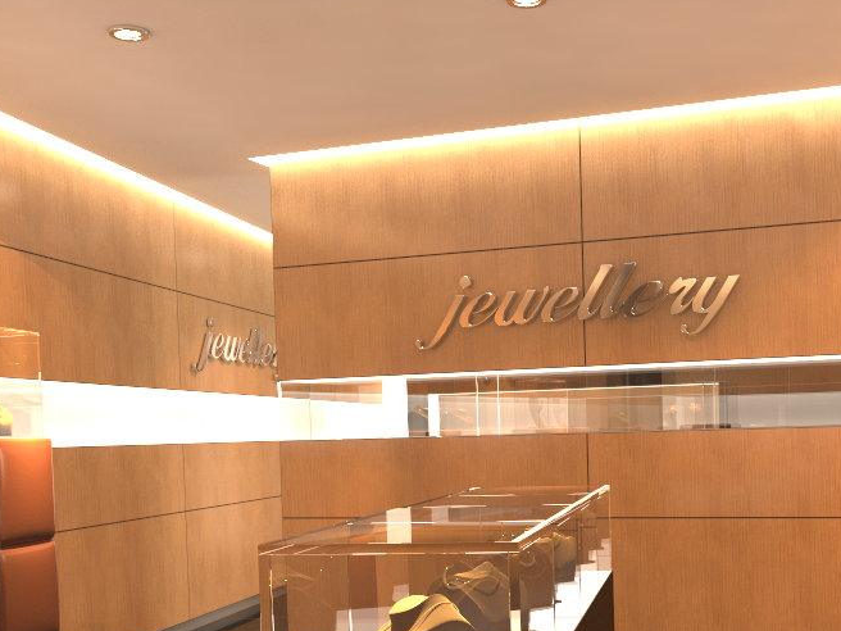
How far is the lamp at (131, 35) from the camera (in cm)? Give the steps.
Endpoints: (108, 34), (149, 34)
True size ≈ 18.5 cm
Size in pixels = 149 - 108 = 41 px
Focal length ≈ 1140 px
Depth = focal length * true size / size in pixels = 1140 * 18.5 / 41 = 514.4 cm
